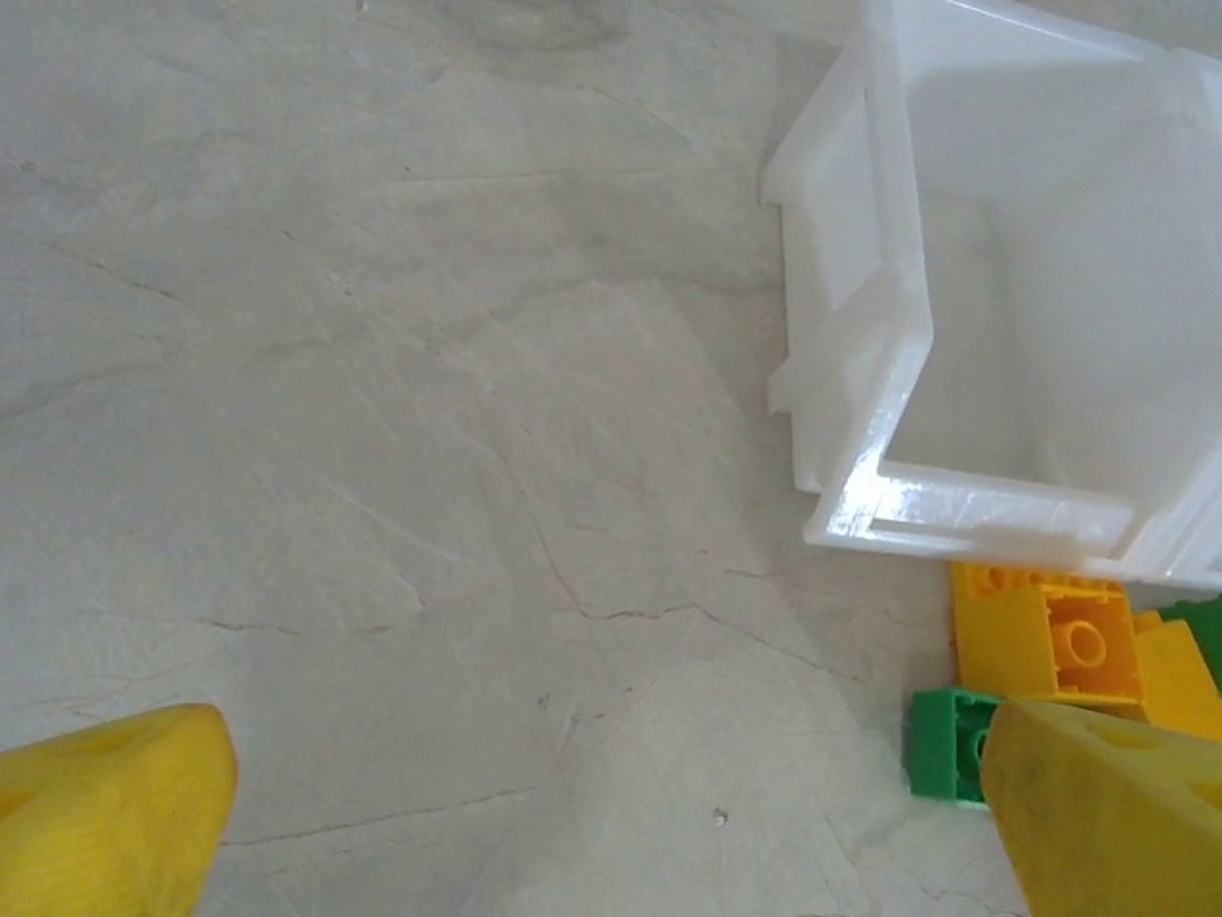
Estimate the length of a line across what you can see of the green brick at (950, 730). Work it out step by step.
Actual span ≈ 3.2 cm
Edges: (940, 797), (957, 687)
Apparent span = sqrt((957 - 940)^2 + (797 - 687)^2) = 111 px
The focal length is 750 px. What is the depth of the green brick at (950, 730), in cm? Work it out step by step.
Distance from the camera = focal length * actual span / apparent span = 750 * 3.2 / 111 = 21.6 cm
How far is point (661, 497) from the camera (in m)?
0.24
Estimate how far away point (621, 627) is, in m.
0.23
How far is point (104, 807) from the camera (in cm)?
7.1
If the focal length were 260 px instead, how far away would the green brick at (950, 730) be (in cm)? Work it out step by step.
Distance from the camera = focal length * actual span / apparent span = 260 * 3.2 / 111 = 7.5 cm
